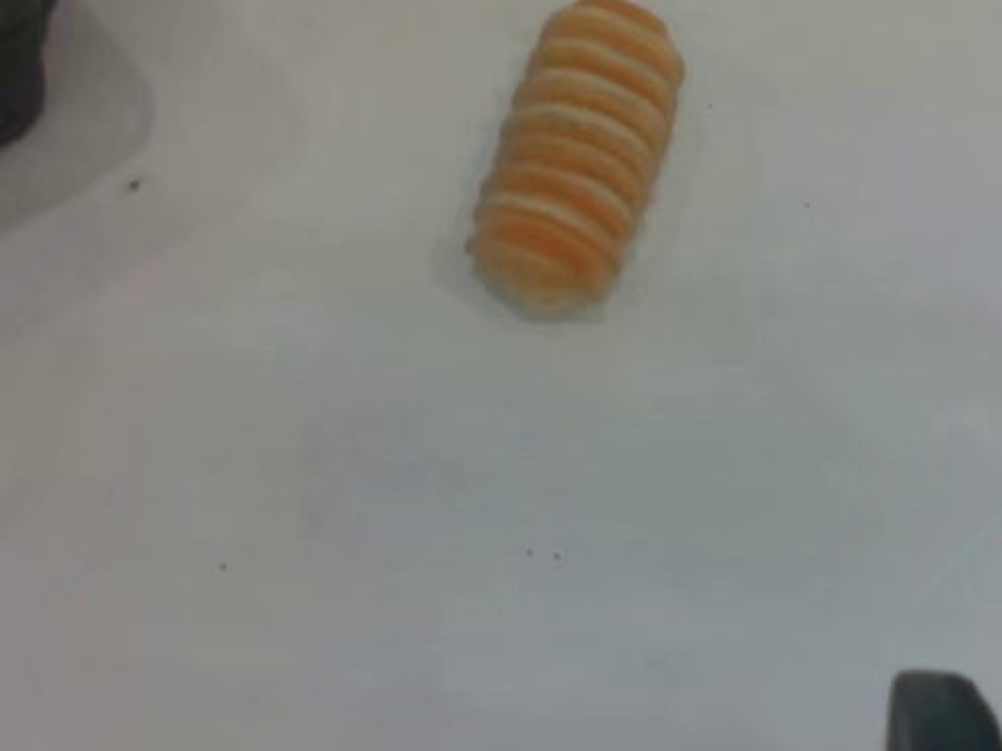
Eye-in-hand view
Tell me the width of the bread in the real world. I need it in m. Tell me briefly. It measures about 0.060 m.
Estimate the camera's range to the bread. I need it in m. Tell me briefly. Depth: 0.470 m.
